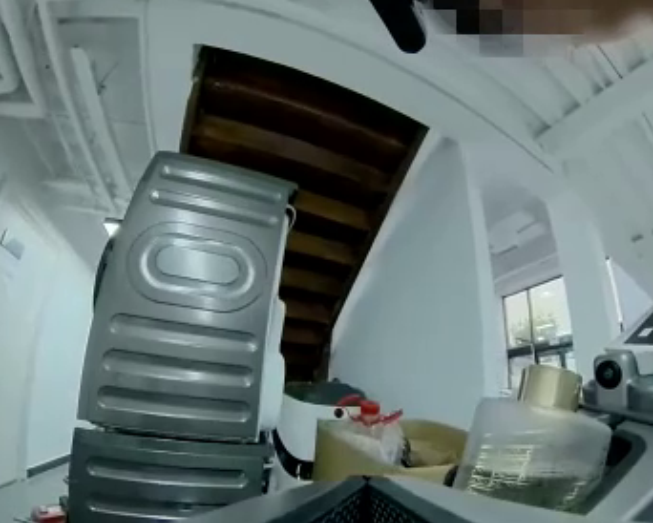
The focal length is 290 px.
Question: From where this photo was taken, how far away is the surface at (x=144, y=417)?
Options: 111 cm | 33 cm | 61 cm
Answer: 61 cm

Question: closer one? the surface at (x=581, y=146) / the surface at (x=619, y=273)
Options: the surface at (x=619, y=273) | the surface at (x=581, y=146)
Answer: the surface at (x=581, y=146)

Question: How far is the surface at (x=485, y=373) beyond the surface at (x=369, y=445) as seen from the camera?
Options: 13 cm | 26 cm | 6 cm
Answer: 26 cm

